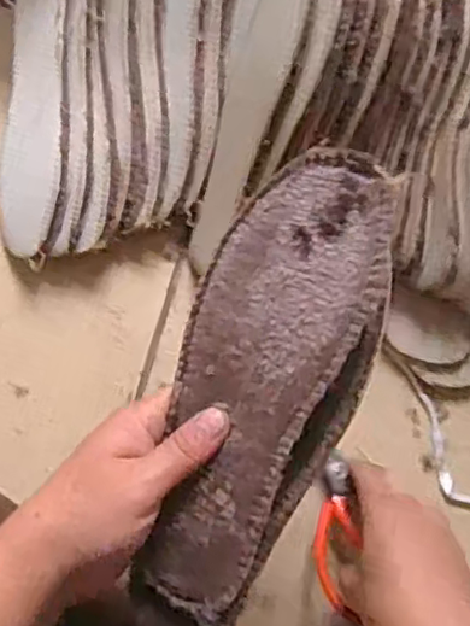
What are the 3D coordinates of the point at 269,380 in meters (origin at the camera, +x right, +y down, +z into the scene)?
(0.016, 0.033, 0.381)

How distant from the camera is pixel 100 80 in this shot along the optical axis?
598 mm

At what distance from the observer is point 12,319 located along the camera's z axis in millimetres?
621

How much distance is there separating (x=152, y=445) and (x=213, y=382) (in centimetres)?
4.4

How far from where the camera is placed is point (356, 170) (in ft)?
1.232

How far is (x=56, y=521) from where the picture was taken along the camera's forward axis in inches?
14.31

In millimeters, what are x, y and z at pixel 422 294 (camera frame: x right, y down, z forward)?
(144, -16, 596)

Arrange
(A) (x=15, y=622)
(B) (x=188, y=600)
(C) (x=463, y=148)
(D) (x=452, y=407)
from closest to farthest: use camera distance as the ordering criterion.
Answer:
(A) (x=15, y=622)
(B) (x=188, y=600)
(C) (x=463, y=148)
(D) (x=452, y=407)

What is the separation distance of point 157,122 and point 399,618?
1.268 feet

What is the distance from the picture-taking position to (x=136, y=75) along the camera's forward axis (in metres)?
0.603

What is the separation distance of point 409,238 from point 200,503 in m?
0.276

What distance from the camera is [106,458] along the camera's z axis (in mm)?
377

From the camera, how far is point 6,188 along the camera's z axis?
624 mm

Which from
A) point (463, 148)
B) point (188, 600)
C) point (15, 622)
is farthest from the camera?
point (463, 148)

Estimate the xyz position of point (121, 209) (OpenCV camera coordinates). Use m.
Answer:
(-0.093, -0.085, 0.599)

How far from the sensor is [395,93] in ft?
1.788

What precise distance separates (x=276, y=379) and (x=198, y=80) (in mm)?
308

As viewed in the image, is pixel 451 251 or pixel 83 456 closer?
pixel 83 456

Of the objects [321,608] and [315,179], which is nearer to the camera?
[315,179]

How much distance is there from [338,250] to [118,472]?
0.153 m

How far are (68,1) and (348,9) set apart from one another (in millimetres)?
252

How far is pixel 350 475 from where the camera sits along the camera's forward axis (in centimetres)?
58.3

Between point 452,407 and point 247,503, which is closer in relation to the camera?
point 247,503
